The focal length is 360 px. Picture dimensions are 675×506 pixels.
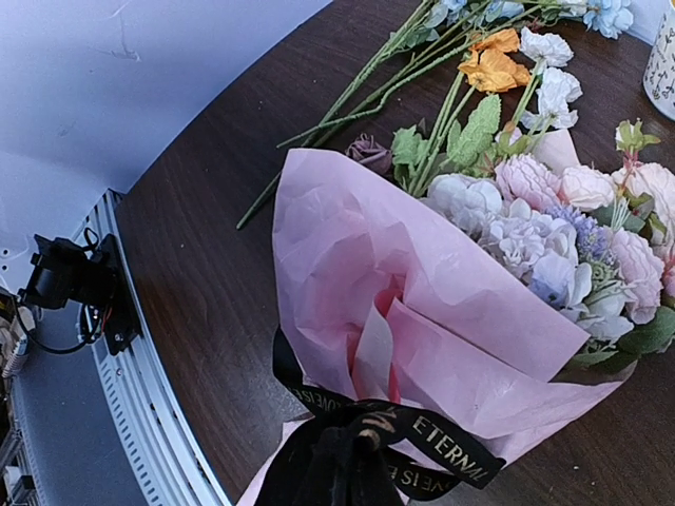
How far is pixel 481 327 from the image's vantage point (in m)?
0.161

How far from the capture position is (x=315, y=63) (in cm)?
45.0

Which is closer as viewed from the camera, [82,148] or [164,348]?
[164,348]

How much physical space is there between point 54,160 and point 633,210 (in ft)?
2.516

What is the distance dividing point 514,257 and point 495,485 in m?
0.193

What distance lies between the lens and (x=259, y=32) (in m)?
0.515

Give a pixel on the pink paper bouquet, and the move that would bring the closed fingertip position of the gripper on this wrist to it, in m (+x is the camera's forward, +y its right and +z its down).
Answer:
(422, 316), offset (0.095, 0.041, -0.019)

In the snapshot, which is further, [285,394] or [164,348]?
[164,348]

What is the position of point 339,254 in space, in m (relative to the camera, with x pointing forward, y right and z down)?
(0.225, -0.002, 0.002)

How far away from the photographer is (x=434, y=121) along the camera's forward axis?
345mm

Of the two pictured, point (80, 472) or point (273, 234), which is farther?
point (80, 472)

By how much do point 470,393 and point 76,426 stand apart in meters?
0.568

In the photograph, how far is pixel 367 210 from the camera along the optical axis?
195mm

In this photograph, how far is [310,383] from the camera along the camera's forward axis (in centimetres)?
23.5

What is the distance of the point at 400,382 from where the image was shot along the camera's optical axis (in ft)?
0.610

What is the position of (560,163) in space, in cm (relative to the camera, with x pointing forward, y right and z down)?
(27.7, 19.7, -7.9)

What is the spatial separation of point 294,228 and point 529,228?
0.507ft

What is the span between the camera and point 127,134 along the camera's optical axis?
51.5 centimetres
